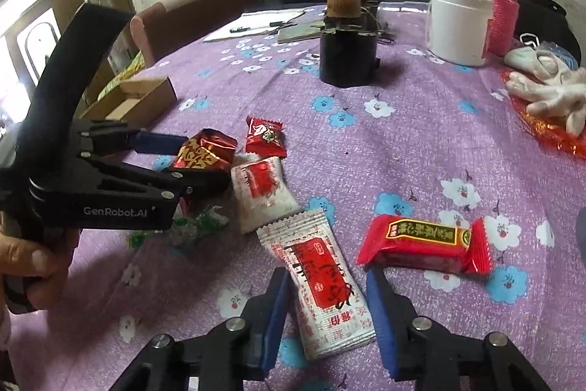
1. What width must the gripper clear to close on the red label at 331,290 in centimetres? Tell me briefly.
The red label at 331,290 is roughly 1.7cm across.
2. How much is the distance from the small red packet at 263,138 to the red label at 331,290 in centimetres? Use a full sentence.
Measured point to point, the small red packet at 263,138 and the red label at 331,290 are 12.1cm apart.
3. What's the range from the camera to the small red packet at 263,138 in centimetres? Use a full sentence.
The distance between the lens and the small red packet at 263,138 is 18.3cm.
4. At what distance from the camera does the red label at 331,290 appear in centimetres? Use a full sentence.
Along the camera's viewing axis, the red label at 331,290 is 12.0cm out.
